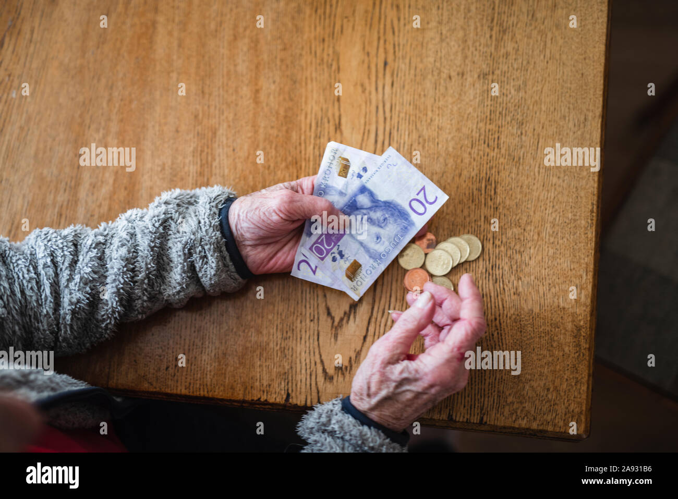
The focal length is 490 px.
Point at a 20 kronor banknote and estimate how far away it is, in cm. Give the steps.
Location: (370, 214)
Edges: (320, 282), (404, 158)
Size in pixels = √((404 - 320)² + (282 - 158)²) = 150 px
True size ≈ 12.9 cm
Depth = focal length · true size / size in pixels = 490 · 12.9 / 150 = 42.1 cm
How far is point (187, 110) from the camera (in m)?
0.452
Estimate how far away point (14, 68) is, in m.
0.467
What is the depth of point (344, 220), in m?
0.418
